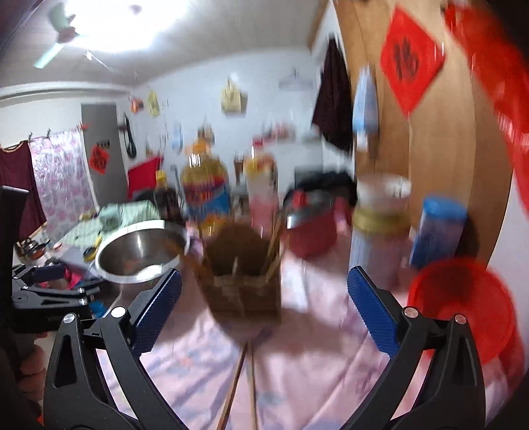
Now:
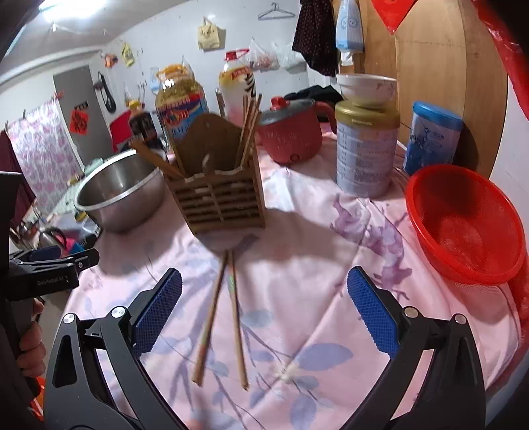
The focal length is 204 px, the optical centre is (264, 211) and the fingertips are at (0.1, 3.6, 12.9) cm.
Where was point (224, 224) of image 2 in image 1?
[245, 318]
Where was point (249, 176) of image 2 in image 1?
[273, 286]
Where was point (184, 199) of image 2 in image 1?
[211, 296]
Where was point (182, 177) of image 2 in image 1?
[210, 277]
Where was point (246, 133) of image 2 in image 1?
[274, 247]
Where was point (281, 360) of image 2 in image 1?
out of view
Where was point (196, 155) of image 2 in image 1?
[225, 255]
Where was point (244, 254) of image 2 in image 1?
[261, 345]
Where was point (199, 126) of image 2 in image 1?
[230, 232]
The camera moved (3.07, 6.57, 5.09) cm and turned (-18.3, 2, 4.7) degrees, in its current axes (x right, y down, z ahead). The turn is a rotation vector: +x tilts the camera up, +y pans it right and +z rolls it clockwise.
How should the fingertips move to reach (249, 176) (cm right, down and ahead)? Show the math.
Match in image 1: (273, 286)
Lens distortion: too large to triangulate
Depth by eye ~ 29.1 cm
Right of the camera ~ -2.2 cm
Down from the camera ~ -5.2 cm
Offset = (right, down, depth) - fingertips = (-2.2, -5.2, 29.1) - (0.1, 3.6, 12.9) = (-2.3, -8.8, 16.2) cm
Is that point where the fingertips would close? no
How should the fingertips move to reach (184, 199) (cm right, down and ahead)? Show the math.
Match in image 1: (211, 296)
Lens distortion: too large to triangulate
Depth by eye ~ 31.9 cm
Right of the camera ~ -13.3 cm
Down from the camera ~ -2.0 cm
Offset = (right, down, depth) - fingertips = (-13.3, -2.0, 31.9) - (0.1, 3.6, 12.9) = (-13.4, -5.6, 19.0) cm
Is that point where the fingertips would close? no
